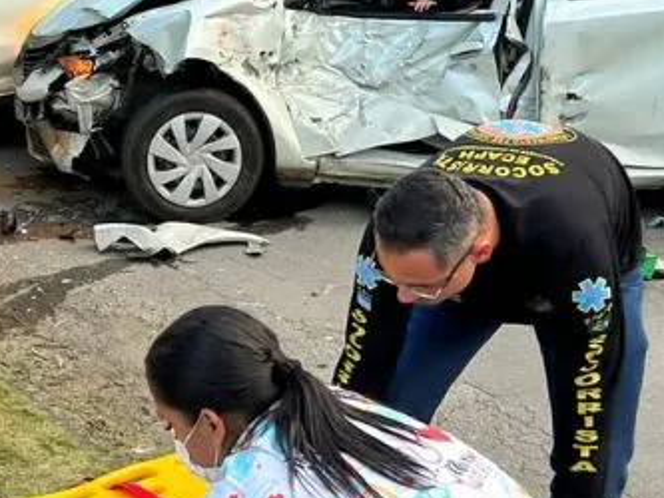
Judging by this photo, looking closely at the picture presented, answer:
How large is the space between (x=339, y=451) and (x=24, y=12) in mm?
6062

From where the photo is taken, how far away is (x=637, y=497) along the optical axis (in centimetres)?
485

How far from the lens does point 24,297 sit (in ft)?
21.0

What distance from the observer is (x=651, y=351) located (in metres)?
6.13

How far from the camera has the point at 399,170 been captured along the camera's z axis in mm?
7394

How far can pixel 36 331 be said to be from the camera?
600 centimetres

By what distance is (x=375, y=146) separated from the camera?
7403 millimetres

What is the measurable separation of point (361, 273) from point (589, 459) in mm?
693

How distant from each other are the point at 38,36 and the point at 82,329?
2.20 meters

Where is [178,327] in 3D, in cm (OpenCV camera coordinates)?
(-27, 14, 267)

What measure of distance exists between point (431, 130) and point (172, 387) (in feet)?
16.0

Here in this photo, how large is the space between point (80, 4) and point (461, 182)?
190 inches

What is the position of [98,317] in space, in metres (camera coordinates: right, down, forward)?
(-0.96, 0.28, 6.19)

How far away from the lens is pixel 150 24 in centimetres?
730

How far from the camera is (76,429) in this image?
505 cm

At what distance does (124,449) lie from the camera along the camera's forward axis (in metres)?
4.92

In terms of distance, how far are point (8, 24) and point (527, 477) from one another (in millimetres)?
4399

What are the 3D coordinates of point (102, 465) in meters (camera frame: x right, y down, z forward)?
(-0.72, 0.68, 4.75)
